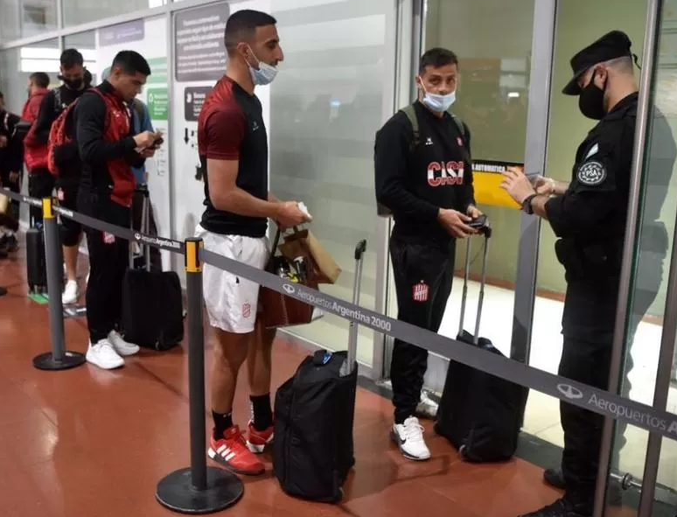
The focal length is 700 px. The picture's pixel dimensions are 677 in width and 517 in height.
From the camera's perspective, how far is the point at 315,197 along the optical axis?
4359mm

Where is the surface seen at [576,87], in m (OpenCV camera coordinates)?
(0.83, -0.59, 2.48)

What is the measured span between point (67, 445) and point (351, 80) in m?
2.40

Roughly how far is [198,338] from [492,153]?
6.35ft

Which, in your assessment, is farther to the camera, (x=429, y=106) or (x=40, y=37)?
(x=40, y=37)

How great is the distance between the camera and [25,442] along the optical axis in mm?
3133

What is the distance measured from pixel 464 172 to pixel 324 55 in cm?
148

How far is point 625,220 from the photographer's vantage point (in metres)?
2.28

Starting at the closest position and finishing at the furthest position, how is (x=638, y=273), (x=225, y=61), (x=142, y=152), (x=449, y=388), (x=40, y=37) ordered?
(x=638, y=273)
(x=449, y=388)
(x=142, y=152)
(x=225, y=61)
(x=40, y=37)

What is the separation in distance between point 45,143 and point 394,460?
353cm

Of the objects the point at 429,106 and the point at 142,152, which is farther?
the point at 142,152

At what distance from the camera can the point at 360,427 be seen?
3.39 metres

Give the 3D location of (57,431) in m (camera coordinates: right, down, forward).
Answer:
(-1.31, 0.81, 3.25)

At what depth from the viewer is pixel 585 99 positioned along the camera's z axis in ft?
7.99

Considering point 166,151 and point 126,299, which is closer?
point 126,299

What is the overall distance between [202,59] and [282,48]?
0.80 metres

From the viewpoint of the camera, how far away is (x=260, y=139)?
8.73ft

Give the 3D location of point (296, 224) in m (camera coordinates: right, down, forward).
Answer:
(-0.16, -0.13, 2.68)

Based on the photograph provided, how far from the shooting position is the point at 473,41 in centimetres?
389

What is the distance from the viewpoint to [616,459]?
7.49 feet

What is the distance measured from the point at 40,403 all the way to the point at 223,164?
186cm

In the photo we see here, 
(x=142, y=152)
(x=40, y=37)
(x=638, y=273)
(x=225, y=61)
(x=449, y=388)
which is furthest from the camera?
(x=40, y=37)

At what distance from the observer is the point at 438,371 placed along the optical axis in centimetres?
371
